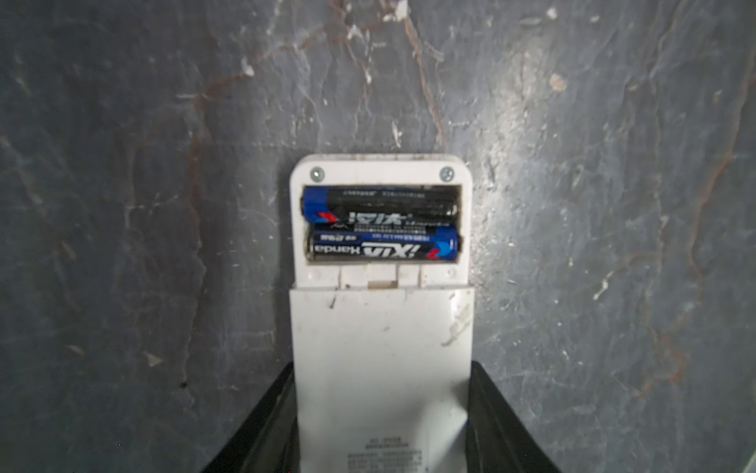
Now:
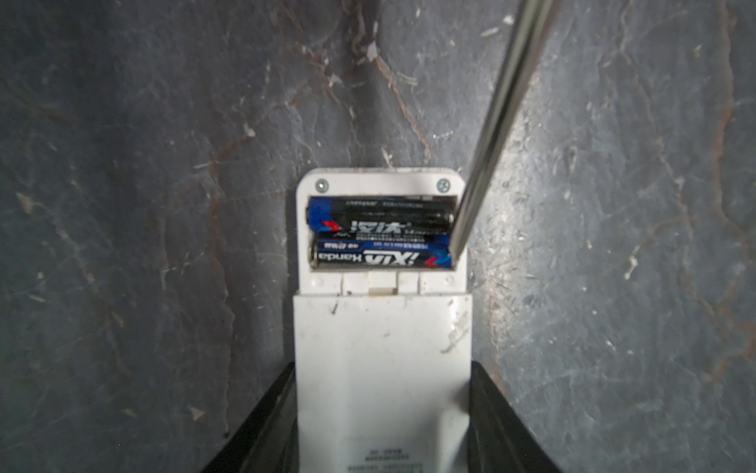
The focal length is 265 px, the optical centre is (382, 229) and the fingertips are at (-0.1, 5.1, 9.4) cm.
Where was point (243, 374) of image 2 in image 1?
[209, 328]
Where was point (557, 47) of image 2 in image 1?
[591, 58]
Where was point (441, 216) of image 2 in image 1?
[444, 207]
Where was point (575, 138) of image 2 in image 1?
[584, 157]
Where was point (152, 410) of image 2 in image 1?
[102, 350]
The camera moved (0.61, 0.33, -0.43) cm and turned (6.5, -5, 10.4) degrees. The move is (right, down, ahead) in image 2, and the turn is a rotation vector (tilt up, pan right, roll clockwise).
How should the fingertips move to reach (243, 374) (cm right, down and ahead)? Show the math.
Match in image 1: (209, 328)
Lens distortion: small, but non-square pixels can throw off triangulation
Estimated depth ≈ 9.8 cm
Right of the camera ≈ -5.2 cm
Down from the camera ≈ 5.0 cm
Offset = (right, down, depth) - fingertips = (-5.2, 5.0, 9.8) - (-0.1, 5.1, 9.4) = (-5.1, -0.1, 0.4) cm
Would closing now pinch that exact spot? no
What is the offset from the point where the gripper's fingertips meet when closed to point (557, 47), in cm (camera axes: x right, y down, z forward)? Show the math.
Match in image 1: (591, 58)
Lens distortion: small, but non-square pixels can throw off triangulation
Estimated depth ≈ 9.1 cm
Right of the camera ≈ 6.0 cm
Down from the camera ≈ -5.8 cm
Offset = (right, down, depth) - fingertips = (6.0, -5.8, 9.1) - (-0.1, 5.1, 9.4) = (6.1, -10.9, -0.3) cm
Would closing now pinch that exact spot? no
